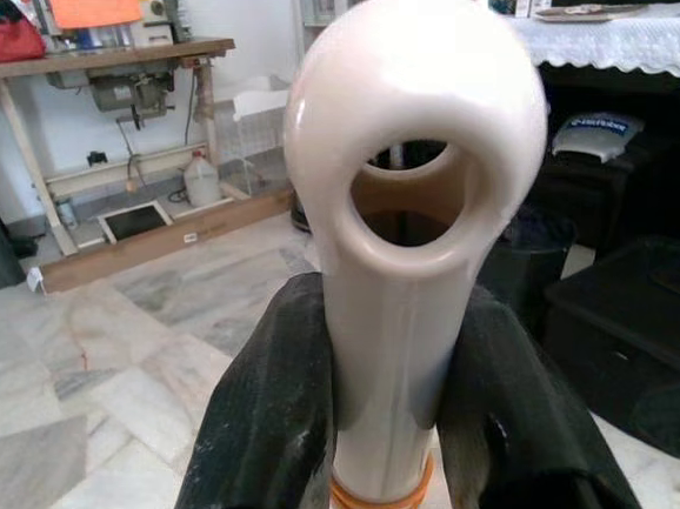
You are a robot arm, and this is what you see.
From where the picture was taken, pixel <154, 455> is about 102.3cm away.
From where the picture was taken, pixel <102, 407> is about 114.9cm away.
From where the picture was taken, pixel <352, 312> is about 6.6cm away.
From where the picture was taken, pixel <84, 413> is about 113.9cm away.
